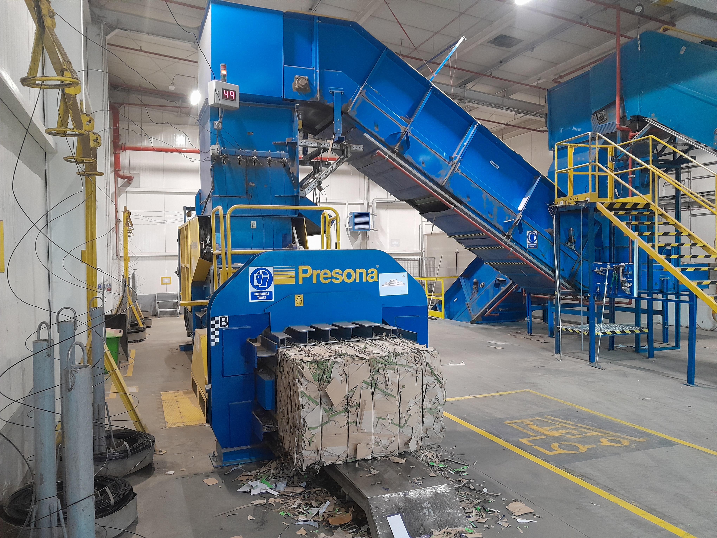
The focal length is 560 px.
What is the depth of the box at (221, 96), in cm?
715.0
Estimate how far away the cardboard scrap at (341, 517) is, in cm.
371.9
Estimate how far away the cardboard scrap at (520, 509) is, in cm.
389.8
